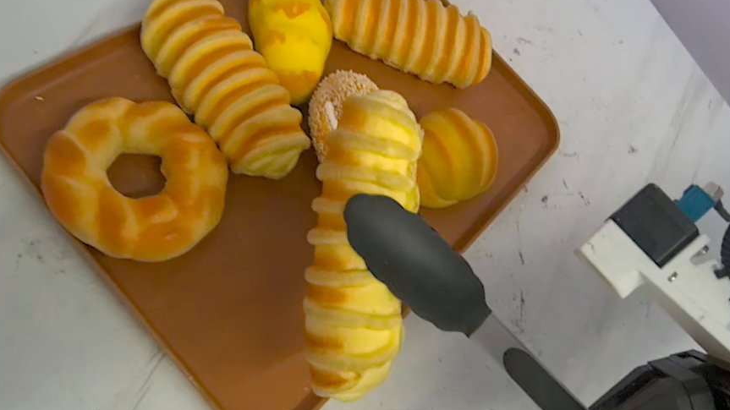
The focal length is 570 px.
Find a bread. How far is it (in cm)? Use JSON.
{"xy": [228, 92], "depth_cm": 37.4}
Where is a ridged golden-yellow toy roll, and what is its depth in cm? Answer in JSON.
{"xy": [291, 29], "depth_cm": 41.9}
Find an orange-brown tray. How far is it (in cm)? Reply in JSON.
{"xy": [217, 300], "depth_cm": 35.4}
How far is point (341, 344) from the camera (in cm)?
26.7
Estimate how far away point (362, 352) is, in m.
0.267
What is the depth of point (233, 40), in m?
0.393
